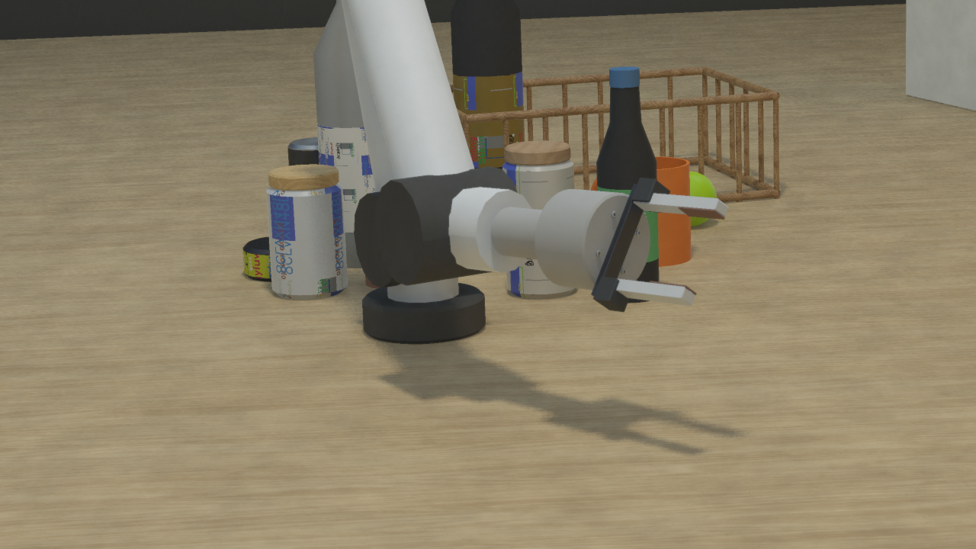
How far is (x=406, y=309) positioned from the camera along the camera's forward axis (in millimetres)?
2012

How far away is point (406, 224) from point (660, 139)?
845 mm

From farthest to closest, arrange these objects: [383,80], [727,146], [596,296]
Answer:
[727,146] > [383,80] > [596,296]

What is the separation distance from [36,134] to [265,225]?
2.982 feet

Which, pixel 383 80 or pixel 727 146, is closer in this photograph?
pixel 383 80

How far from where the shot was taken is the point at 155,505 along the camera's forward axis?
1.59m

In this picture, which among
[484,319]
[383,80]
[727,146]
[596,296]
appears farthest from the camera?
[727,146]

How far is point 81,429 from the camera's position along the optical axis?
5.864ft

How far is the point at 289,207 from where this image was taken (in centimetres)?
218.8

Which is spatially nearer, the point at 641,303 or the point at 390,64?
the point at 390,64

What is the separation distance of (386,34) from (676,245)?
506mm

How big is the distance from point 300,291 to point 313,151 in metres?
0.26

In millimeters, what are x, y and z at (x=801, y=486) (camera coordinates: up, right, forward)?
(-155, 229, 1574)

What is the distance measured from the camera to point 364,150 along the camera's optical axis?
7.608 ft

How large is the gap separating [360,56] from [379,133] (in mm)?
75

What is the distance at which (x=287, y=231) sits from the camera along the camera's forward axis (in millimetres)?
2195

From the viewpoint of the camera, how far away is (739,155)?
2615mm

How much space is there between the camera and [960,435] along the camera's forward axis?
1681mm

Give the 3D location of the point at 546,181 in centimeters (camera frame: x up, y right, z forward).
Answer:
(9.3, 5.8, 214.5)

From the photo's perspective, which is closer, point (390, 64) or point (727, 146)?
point (390, 64)

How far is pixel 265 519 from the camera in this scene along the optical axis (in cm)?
154.8

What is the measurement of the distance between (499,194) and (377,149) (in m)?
0.28

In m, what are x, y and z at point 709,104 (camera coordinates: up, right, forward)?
(0.205, 0.267, 2.592)
